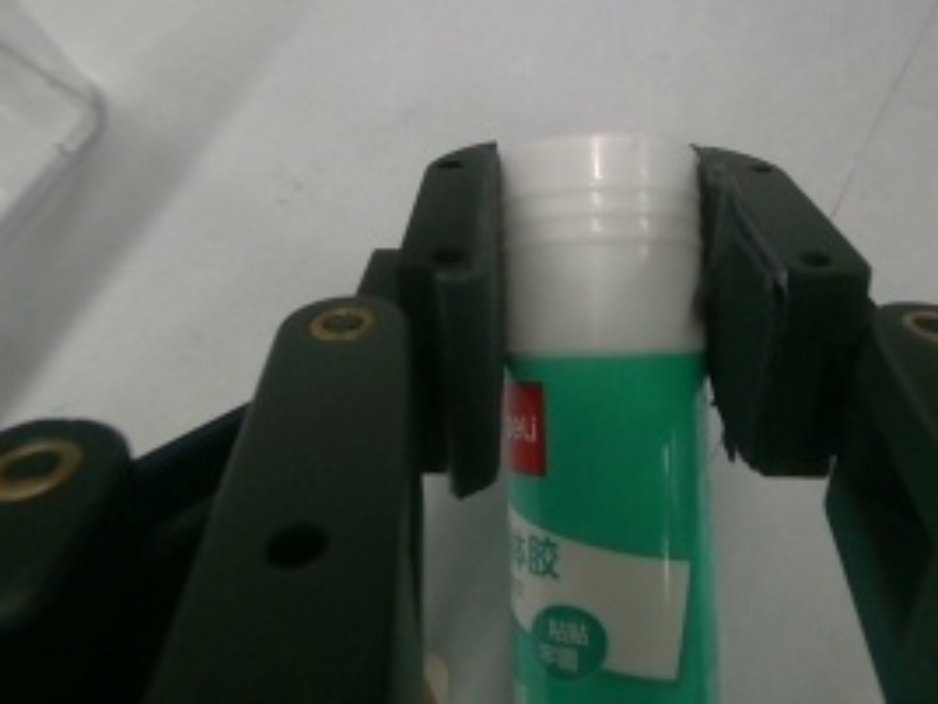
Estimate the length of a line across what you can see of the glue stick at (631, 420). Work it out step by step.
Real size ~ 2.1 cm
Edge pixels: (509, 425), (705, 417)
Size in pixels = sqrt((705 - 509)**2 + (425 - 417)**2) = 196 px
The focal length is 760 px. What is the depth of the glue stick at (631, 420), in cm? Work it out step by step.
Distance from the camera = focal length * real size / size in pixels = 760 * 2.1 / 196 = 8.1 cm
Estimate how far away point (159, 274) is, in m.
0.129
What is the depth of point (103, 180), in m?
0.132
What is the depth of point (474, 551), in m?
0.123
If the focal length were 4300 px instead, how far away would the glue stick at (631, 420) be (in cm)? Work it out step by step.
Distance from the camera = focal length * real size / size in pixels = 4300 * 2.1 / 196 = 46.1 cm
